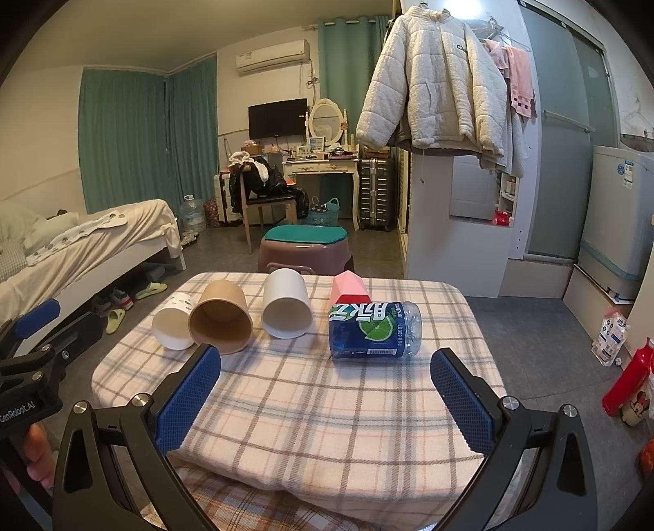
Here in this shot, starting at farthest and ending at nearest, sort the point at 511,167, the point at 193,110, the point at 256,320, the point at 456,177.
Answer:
the point at 193,110 → the point at 456,177 → the point at 511,167 → the point at 256,320

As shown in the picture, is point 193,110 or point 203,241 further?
point 193,110

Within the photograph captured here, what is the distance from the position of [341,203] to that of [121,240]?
2057mm

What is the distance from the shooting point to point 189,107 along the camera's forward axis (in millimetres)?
2608

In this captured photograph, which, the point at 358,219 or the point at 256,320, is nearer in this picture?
the point at 256,320

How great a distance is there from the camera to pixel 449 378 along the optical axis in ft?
0.281

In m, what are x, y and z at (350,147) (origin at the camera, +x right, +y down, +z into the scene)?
(0.236, -1.292, 2.337)

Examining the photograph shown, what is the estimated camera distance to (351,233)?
239.0cm

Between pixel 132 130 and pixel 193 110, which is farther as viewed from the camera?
pixel 193 110

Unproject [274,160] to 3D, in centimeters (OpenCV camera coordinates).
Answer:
(-58.9, -127.0, 256.5)

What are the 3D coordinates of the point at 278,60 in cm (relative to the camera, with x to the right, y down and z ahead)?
(-54.7, -241.9, 204.9)

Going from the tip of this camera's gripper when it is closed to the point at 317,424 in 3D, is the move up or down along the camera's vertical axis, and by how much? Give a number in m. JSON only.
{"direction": "down", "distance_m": 0.117}

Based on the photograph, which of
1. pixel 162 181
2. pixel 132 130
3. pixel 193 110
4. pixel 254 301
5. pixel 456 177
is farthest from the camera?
pixel 162 181

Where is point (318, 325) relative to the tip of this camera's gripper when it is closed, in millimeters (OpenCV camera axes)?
(-14, 41, 246)

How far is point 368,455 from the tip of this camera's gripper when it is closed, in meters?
0.151

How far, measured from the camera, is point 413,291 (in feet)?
1.467

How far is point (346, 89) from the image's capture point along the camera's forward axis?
217.1 cm

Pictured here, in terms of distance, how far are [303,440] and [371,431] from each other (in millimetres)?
68

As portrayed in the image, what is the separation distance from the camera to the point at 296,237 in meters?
0.894

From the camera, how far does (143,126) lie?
2.311 meters

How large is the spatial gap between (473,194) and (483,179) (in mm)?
136

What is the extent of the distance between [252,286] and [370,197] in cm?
201.5

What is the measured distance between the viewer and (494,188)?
3.896 feet

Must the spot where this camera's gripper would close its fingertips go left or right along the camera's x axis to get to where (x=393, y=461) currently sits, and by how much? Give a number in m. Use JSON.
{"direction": "right", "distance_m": 0.060}

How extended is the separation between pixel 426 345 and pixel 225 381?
0.885ft

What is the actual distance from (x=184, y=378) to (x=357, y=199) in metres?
2.389

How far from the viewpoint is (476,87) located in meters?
0.667
